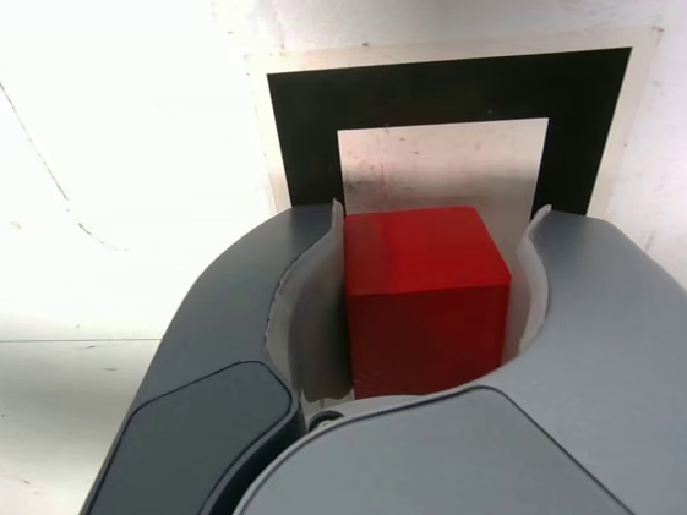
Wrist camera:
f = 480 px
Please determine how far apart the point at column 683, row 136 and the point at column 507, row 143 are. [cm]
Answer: 5.1 cm
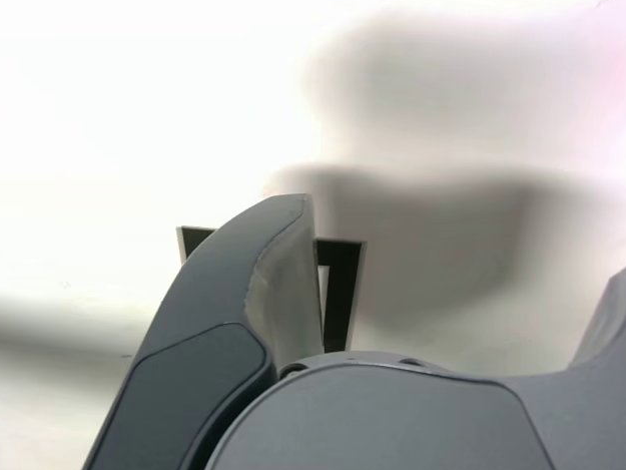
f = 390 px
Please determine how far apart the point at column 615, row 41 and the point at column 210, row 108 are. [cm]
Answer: 16.0 cm
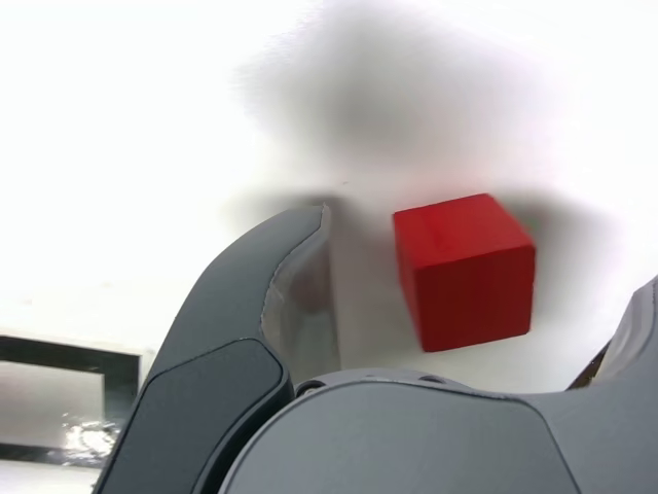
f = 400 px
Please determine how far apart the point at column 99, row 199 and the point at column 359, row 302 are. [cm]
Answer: 11.6 cm
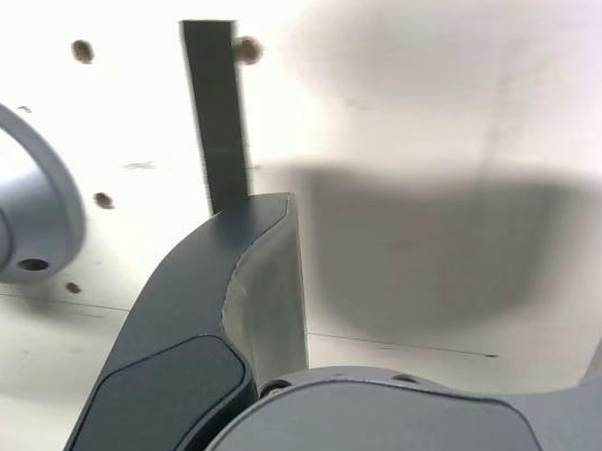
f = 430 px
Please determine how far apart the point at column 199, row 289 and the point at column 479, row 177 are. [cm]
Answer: 12.3 cm
